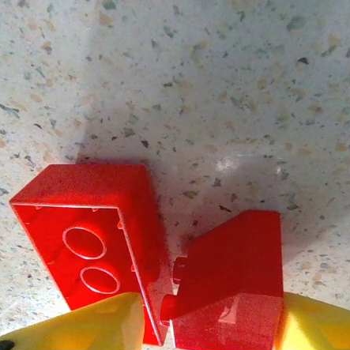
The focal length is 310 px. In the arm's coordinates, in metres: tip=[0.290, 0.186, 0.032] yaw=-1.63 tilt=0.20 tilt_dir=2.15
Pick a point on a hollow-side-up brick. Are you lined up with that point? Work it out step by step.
Hollow-side-up brick: at (86, 241)
Spot straight below the gripper: (207, 307)
Offset right in the image ≈ -0.036 m
Offset up in the image ≈ 0.019 m
Image right, in the arm's axes = (cos(yaw), sin(yaw)) = (cos(-1.63), sin(-1.63)) = (-0.059, -0.998)
Image up, in the arm's axes = (-sin(yaw), cos(yaw)) = (0.998, -0.059)
Move = offset right · image right + offset up · image up = -0.036 · (-0.059, -0.998) + 0.019 · (0.998, -0.059) = (0.021, 0.035) m
Target = tip + move = (0.290, 0.186) + (0.021, 0.035) = (0.311, 0.221) m
Distance to move = √(0.021² + 0.035²) = 0.041 m
Lined up (within 0.02 m)? 0.041 ≥ 0.02, so no
